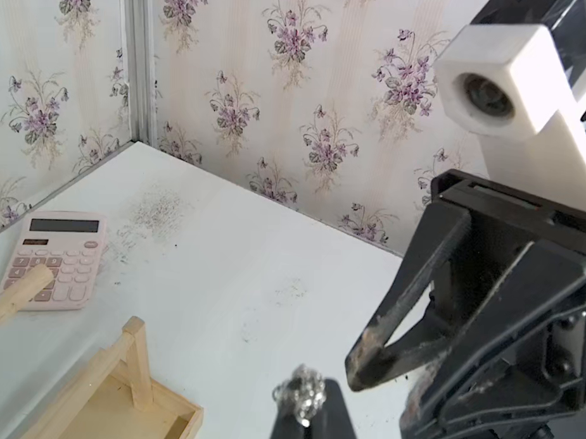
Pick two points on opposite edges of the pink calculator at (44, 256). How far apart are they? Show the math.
Physical size ≈ 12.5 cm
Edge pixels: (15, 249), (98, 270)
Apparent size = sqrt((98 - 15)^2 + (270 - 249)^2) = 86 px
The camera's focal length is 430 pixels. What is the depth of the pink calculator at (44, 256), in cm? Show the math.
Depth = focal length * physical size / apparent size = 430 * 12.5 / 86 = 62.5 cm
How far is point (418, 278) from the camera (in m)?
0.177
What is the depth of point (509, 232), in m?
0.179
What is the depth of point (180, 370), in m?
0.562
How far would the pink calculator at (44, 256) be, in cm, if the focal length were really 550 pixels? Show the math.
Depth = focal length * physical size / apparent size = 550 * 12.5 / 86 = 79.9 cm
